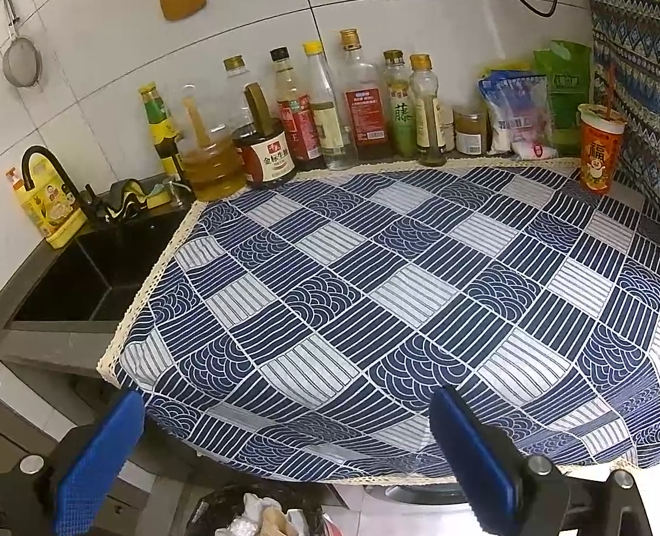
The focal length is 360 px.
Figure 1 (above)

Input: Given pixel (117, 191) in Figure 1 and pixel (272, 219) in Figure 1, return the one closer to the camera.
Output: Pixel (272, 219) in Figure 1.
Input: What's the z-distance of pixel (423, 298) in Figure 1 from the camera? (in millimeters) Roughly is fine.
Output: ~381 mm.
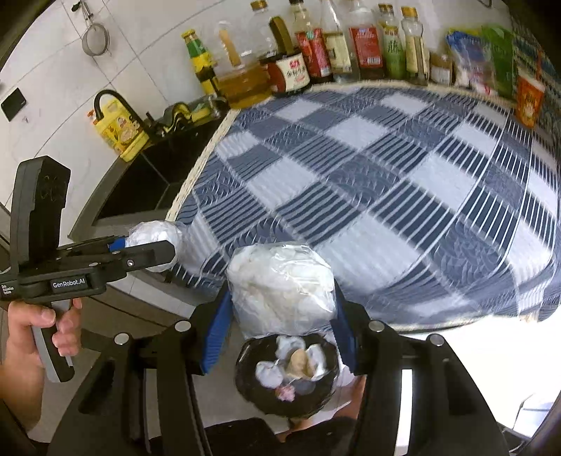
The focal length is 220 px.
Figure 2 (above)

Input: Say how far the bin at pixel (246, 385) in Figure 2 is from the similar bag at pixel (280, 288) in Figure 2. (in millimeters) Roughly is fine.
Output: ~505 mm.
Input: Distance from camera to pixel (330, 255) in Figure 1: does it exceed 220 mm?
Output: Yes.
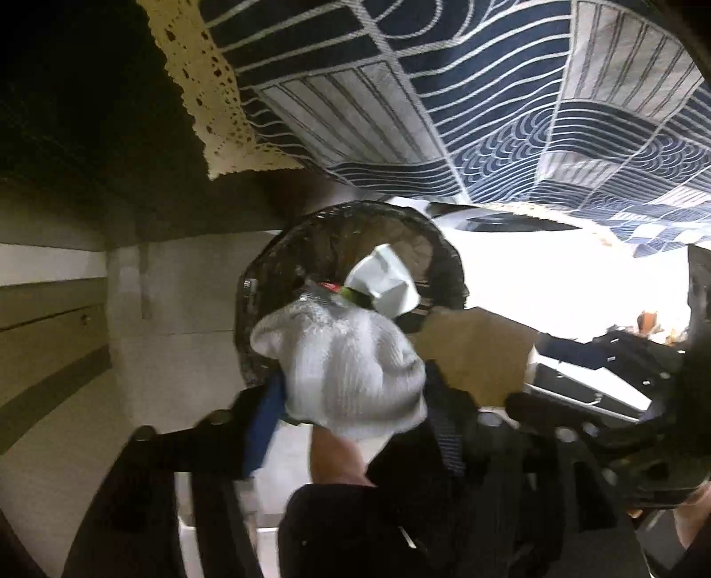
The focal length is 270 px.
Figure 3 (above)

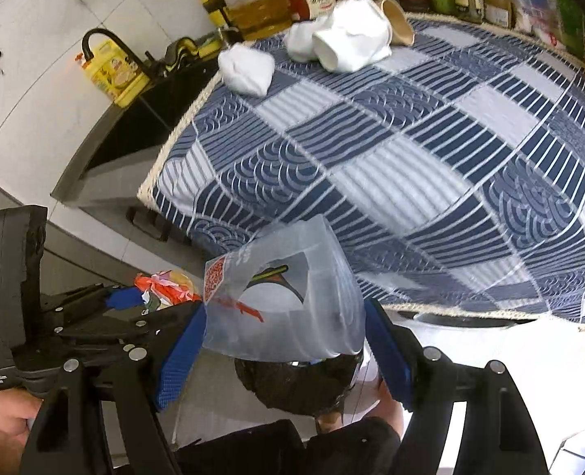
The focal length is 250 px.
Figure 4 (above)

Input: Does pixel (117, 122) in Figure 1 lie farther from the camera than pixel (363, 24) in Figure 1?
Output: Yes.
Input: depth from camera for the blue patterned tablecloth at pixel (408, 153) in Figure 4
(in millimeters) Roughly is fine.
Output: ~166 mm.
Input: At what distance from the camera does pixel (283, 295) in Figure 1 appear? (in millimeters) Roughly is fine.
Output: ~424 mm.
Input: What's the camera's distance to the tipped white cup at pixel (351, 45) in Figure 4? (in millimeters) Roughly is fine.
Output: ~203 mm.
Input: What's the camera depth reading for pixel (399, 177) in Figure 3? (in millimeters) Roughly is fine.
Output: ~146 mm.
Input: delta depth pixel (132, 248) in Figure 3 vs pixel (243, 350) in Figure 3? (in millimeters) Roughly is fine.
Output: ~364 mm.
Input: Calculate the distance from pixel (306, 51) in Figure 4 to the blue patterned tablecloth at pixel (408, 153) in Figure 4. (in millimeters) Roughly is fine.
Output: ~201 mm.
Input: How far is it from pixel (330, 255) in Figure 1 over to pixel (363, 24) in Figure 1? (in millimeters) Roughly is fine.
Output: ~438 mm.
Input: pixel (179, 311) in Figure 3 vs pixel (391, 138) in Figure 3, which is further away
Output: Pixel (179, 311) in Figure 3.
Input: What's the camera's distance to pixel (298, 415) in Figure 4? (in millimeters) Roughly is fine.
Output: ~393 mm.
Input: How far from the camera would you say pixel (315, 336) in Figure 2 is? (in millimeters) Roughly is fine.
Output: ~496 mm.
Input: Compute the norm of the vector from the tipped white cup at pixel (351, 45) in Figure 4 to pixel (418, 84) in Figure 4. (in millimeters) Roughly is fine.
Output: ~81 mm.
